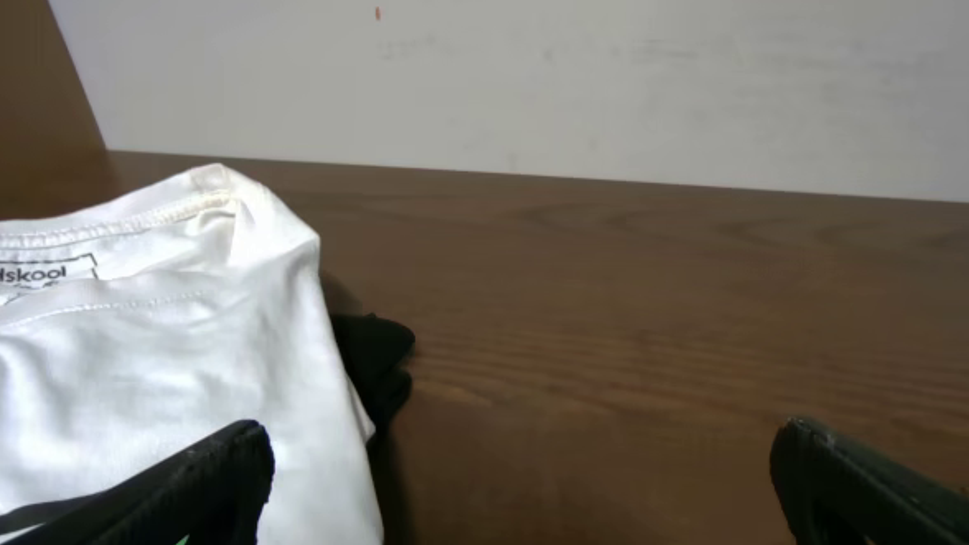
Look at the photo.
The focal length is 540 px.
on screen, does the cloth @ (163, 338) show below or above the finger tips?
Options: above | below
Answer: above
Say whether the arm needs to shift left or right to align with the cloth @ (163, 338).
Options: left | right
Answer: left
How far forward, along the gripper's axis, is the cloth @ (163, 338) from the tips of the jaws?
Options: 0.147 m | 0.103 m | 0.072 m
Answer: 0.103 m
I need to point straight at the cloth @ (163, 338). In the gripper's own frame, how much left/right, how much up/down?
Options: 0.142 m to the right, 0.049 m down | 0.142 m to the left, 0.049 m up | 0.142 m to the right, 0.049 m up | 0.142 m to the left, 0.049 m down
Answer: 0.142 m to the left, 0.049 m down
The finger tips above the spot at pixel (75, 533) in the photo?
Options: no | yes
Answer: yes
